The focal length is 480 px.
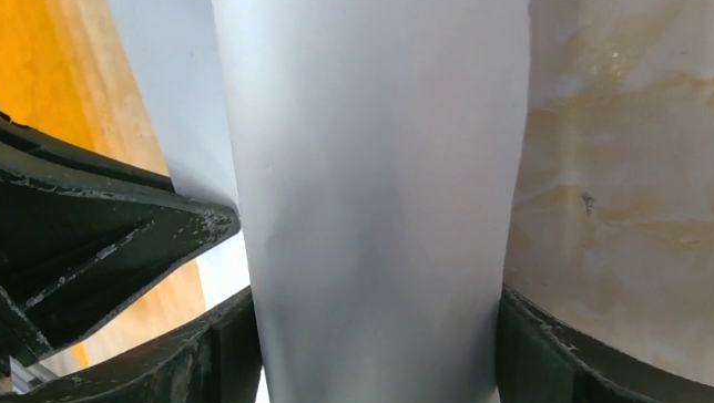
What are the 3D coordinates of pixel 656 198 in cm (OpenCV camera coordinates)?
(7.2, -0.1, 11.0)

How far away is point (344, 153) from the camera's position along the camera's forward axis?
97mm

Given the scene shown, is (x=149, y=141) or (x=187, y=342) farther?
(x=149, y=141)

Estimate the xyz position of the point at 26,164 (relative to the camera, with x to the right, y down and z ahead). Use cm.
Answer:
(-9.7, -1.1, 14.8)

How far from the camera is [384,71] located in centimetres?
9.3

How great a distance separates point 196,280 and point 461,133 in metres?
0.20

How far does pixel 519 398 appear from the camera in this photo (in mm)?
113

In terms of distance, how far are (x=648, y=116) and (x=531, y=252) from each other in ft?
0.16

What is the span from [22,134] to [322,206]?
11.7 centimetres

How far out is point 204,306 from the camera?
26.8cm

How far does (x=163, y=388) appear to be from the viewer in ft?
0.26

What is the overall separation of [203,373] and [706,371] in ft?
0.40

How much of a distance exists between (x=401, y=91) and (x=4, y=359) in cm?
15.1

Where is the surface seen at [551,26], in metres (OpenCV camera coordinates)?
(0.047, -0.043, 0.115)

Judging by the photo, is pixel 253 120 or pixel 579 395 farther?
pixel 253 120

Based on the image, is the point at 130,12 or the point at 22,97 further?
the point at 22,97

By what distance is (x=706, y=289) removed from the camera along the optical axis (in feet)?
0.35

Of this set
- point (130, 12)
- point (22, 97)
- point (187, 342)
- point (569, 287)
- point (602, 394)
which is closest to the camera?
point (602, 394)

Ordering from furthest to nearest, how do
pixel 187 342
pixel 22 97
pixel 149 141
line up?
pixel 22 97, pixel 149 141, pixel 187 342

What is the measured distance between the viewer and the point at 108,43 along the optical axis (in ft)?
0.81

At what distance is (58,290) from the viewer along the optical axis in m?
0.16

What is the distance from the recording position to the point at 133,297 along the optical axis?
181 mm

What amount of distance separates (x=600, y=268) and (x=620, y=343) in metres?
0.02
